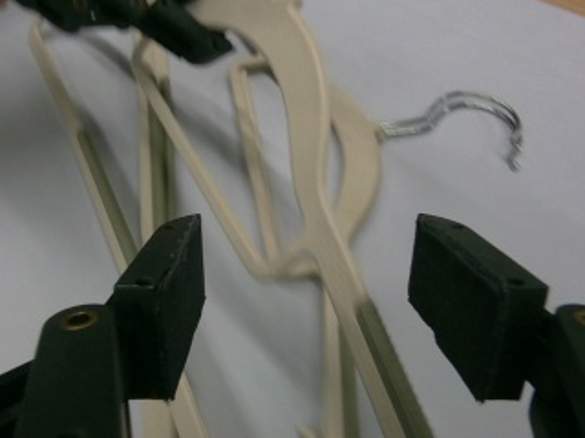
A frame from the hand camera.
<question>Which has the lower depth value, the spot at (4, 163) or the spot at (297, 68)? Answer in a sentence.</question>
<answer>The spot at (297, 68) sits closer.</answer>
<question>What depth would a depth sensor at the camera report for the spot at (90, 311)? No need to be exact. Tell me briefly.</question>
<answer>Roughly 7 cm.</answer>
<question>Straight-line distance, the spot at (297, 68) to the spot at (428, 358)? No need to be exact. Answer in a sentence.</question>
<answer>I get 12 cm.</answer>
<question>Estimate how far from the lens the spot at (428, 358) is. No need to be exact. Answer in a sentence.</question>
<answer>It's roughly 16 cm from the lens.</answer>
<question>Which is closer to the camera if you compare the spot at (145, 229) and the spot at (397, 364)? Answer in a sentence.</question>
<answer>Pretty sure it's the spot at (397, 364).</answer>
